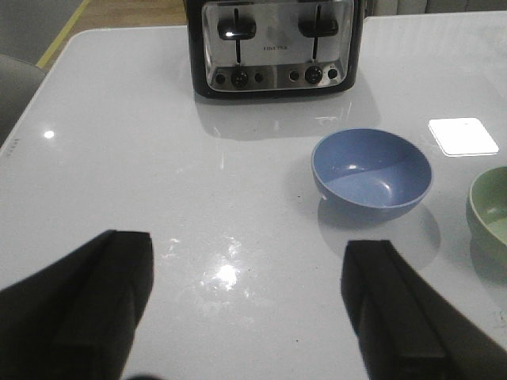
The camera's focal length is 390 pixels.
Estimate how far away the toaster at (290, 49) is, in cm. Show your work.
True size ≈ 25.9 cm
Endpoints: (189, 49), (359, 49)
Apparent size = 359 − 189 = 170 px
Distance from the camera = focal length × true size ÷ apparent size = 390 × 25.9 ÷ 170 = 59.4 cm
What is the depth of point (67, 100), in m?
0.665
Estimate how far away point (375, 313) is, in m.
0.083
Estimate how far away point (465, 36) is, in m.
0.785
